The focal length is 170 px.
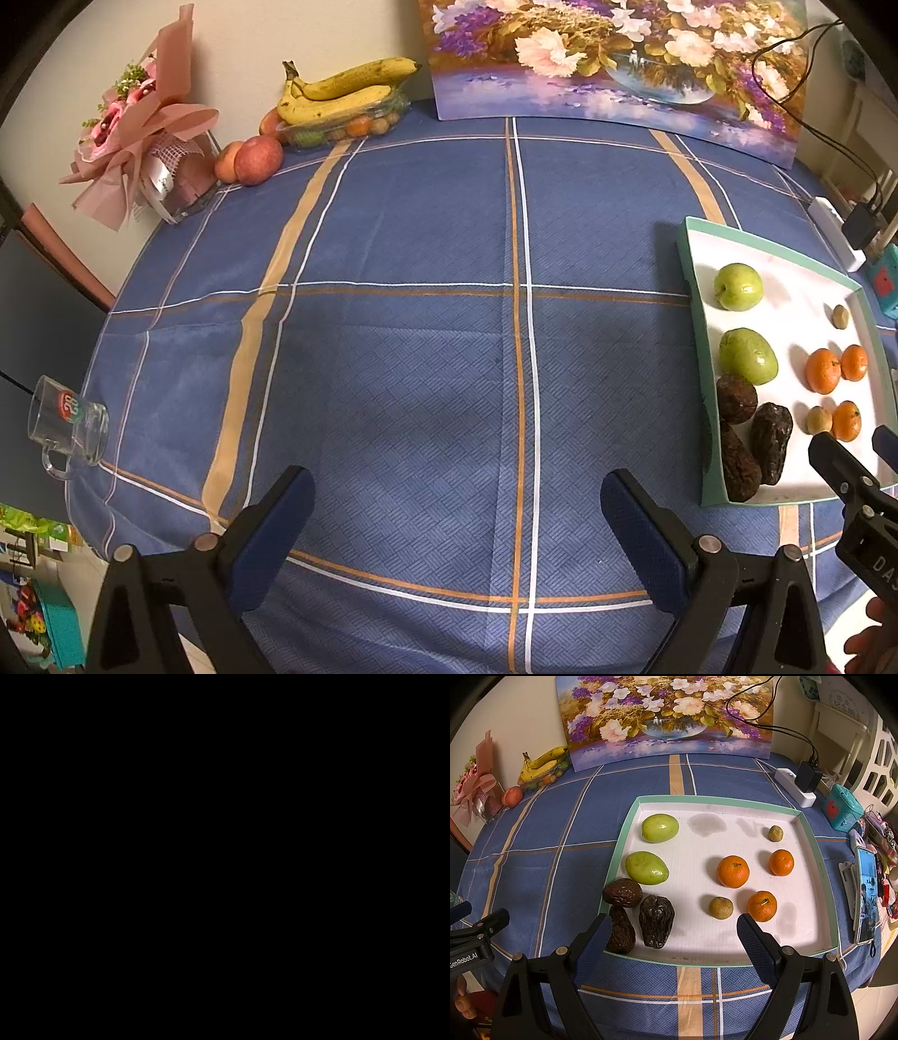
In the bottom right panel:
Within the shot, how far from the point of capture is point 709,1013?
130mm

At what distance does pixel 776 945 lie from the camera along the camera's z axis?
69mm

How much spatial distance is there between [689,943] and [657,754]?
0.44 metres

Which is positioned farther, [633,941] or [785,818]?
[785,818]

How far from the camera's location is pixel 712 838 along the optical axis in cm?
23.9

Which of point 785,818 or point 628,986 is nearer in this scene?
point 628,986

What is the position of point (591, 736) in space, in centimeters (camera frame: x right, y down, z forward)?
(-22.3, -35.7, 32.3)

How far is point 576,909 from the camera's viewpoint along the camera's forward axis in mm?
199

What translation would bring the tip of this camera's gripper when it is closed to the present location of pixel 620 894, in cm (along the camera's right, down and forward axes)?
(-5.6, -1.0, 4.0)

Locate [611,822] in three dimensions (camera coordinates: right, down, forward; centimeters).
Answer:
(-10.5, -7.6, 26.9)

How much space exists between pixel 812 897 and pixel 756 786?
0.25m

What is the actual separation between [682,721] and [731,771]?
186 mm

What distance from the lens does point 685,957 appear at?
0.546ft

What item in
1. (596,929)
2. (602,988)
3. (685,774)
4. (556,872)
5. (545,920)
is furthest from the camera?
(685,774)

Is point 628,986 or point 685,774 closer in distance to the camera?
point 628,986

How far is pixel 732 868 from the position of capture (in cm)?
17.9

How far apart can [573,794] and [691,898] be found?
35.4 centimetres

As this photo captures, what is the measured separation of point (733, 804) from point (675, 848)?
4.72 inches

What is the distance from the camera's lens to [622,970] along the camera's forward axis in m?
0.16

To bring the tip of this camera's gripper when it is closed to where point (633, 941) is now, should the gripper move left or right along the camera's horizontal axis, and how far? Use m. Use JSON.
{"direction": "left", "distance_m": 0.041}

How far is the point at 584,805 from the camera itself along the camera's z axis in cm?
30.2

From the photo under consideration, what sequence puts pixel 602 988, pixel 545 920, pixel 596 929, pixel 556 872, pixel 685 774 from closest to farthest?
pixel 596 929, pixel 602 988, pixel 545 920, pixel 556 872, pixel 685 774

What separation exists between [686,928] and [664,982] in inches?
2.62

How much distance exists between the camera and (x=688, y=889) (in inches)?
8.02

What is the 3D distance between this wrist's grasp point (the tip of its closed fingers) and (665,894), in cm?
7.3

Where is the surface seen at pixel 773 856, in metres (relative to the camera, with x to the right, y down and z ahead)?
(0.129, -0.015, 0.193)

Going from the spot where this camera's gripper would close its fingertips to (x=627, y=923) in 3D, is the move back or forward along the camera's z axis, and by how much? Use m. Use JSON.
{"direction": "forward", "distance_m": 0.038}
